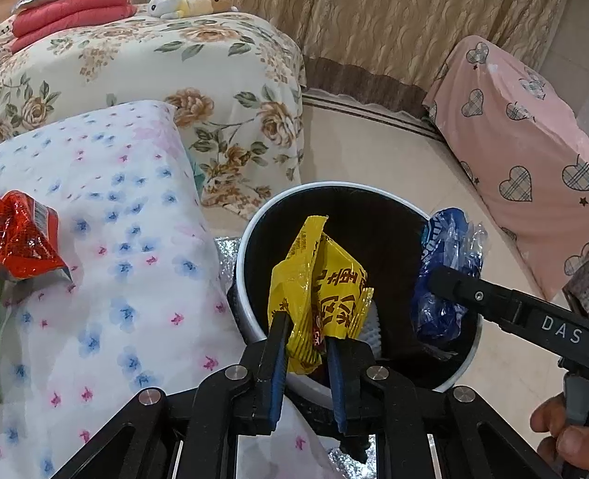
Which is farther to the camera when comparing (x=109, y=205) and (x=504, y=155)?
(x=504, y=155)

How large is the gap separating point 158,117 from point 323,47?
66.90 inches

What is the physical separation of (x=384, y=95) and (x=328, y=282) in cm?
203.9

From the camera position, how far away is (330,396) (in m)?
0.136

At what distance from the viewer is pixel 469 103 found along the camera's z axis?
4.302ft

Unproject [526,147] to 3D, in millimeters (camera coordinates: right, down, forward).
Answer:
(1067, -439, 957)

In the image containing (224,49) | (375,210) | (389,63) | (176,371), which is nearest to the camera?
(176,371)

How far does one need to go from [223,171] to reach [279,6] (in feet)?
4.322

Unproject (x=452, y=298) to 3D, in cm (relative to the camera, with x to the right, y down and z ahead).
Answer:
(9.2, 3.4, 14.7)

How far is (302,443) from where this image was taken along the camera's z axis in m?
0.110

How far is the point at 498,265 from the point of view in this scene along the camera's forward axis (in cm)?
99.0

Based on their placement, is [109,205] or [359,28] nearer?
[109,205]

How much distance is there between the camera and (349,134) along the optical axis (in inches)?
55.66

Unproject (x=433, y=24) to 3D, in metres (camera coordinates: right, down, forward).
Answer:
(0.887, -1.414, 1.313)

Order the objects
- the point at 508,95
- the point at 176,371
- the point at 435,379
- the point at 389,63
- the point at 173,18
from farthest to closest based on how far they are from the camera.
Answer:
the point at 389,63
the point at 508,95
the point at 173,18
the point at 435,379
the point at 176,371

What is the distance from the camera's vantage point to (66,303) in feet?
0.389

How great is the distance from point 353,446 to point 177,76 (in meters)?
0.839

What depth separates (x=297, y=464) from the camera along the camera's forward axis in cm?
9.9

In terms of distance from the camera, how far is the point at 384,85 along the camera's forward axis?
1706mm

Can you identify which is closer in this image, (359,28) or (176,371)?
(176,371)

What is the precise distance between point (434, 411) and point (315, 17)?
1.911m

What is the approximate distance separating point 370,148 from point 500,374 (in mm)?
1171

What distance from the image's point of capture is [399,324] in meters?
0.297
